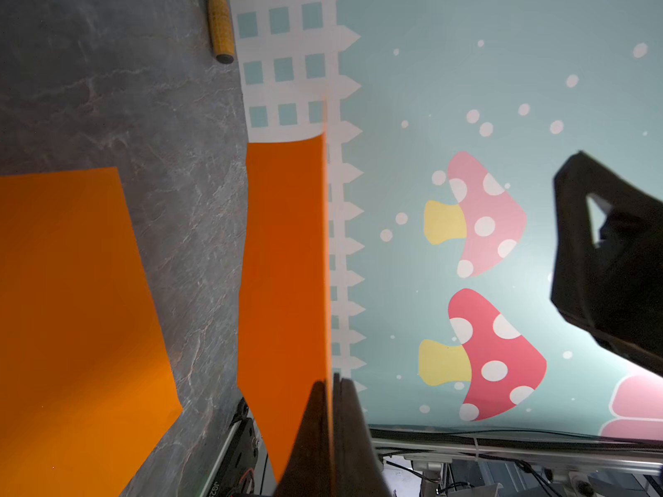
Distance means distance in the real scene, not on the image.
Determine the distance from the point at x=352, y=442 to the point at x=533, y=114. ~19.4 in
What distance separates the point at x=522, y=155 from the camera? ~16.5 in
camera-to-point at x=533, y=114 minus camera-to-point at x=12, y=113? ~10.8 in
